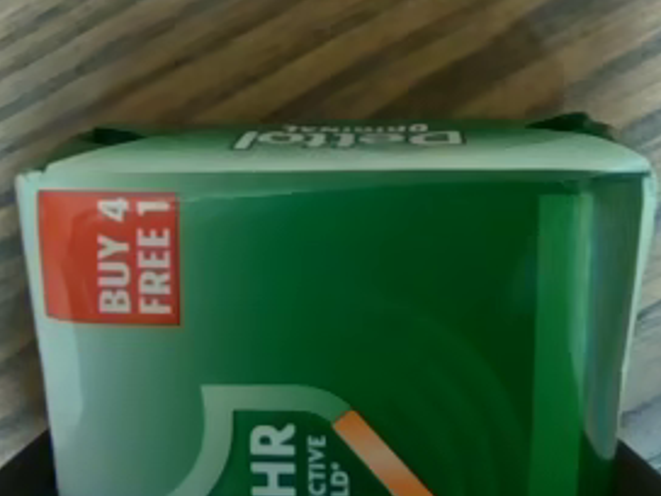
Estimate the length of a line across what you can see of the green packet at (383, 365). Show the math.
True size ≈ 5.0 cm
Edge pixels: (45, 376), (626, 358)
Size in the image = sqrt((626 - 45)^2 + (376 - 358)^2) = 581 px
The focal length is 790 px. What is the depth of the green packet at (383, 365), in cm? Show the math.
Distance = focal length * true size / size in the image = 790 * 5.0 / 581 = 6.8 cm
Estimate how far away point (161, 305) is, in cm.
6.5
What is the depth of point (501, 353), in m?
0.07
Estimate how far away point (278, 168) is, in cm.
6.5
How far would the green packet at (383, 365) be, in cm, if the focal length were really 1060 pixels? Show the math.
Distance = focal length * true size / size in the image = 1060 * 5.0 / 581 = 9.1 cm
